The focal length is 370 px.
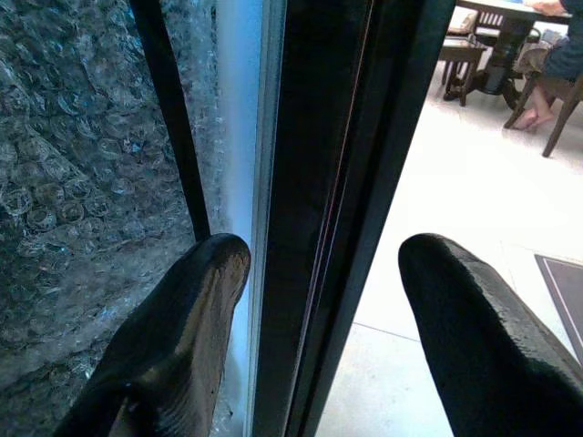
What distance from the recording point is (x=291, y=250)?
0.548 ft

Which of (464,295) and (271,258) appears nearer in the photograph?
(464,295)

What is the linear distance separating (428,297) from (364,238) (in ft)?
0.282

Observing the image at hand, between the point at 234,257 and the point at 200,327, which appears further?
the point at 234,257

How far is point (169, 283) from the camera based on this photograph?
0.235ft

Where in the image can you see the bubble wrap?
[83,172]

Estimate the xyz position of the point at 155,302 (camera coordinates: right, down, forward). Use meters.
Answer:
(-0.025, 0.016, 0.067)

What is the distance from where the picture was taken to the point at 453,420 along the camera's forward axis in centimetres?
7.4

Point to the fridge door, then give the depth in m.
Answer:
(320, 208), 0.151 m

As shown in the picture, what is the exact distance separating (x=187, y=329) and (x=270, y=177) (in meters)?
0.088

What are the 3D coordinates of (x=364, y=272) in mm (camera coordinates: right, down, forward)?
(38, 29, 189)

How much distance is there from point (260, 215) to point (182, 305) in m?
0.102

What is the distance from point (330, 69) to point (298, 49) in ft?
0.042

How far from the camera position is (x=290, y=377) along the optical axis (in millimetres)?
245

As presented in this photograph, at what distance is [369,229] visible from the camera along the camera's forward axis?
0.166 metres

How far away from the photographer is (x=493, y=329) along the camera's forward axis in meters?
0.062

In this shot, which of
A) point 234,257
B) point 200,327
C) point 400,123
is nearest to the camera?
point 200,327

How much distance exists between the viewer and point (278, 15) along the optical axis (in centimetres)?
10.4

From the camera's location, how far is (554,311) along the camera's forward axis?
110.2 centimetres
